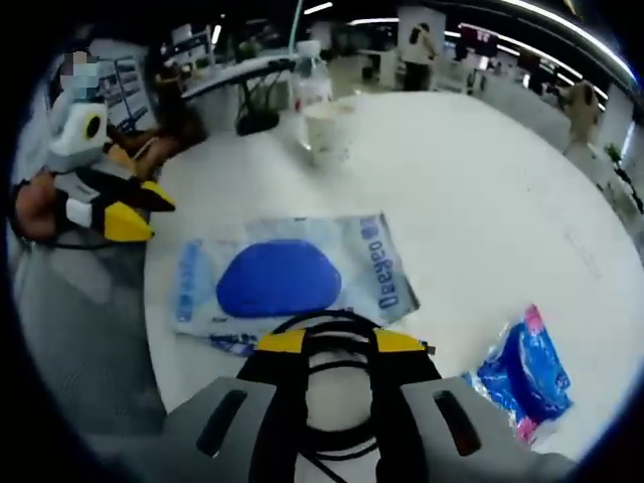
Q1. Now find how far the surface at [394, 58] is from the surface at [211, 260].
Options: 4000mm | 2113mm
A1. 4000mm

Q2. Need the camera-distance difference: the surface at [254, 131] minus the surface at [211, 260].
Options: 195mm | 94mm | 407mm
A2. 195mm

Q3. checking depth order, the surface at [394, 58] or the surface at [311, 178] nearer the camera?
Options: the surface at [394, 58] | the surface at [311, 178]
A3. the surface at [311, 178]

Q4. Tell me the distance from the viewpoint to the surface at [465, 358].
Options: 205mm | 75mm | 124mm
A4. 124mm

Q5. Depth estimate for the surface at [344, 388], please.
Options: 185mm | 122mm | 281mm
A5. 122mm

